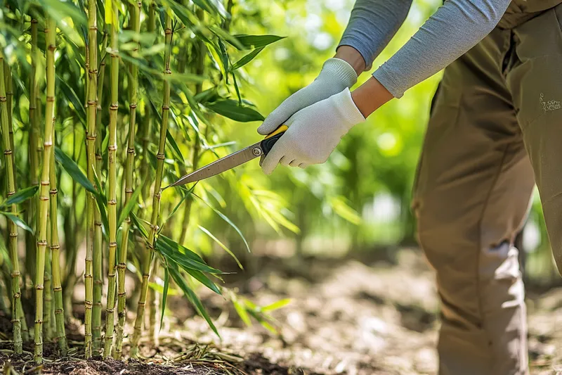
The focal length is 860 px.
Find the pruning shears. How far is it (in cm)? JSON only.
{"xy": [234, 159], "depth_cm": 142.4}
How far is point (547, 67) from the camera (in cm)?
144.5
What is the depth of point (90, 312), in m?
1.432
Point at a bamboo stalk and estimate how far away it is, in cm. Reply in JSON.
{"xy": [46, 178], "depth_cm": 130.2}
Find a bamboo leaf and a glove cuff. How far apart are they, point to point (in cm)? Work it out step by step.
Bamboo leaf: pixel (192, 297), depth ≈ 147.1 cm
Glove cuff: pixel (347, 110), depth ≈ 143.3 cm
Offset across the image ≈ 41.3 cm
Depth offset = 147.1 - 143.3 = 3.8 cm
Total distance = √(offset across the image² + depth offset²) = √(41.3² + 3.8²) = 41.5 cm
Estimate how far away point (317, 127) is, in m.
1.443
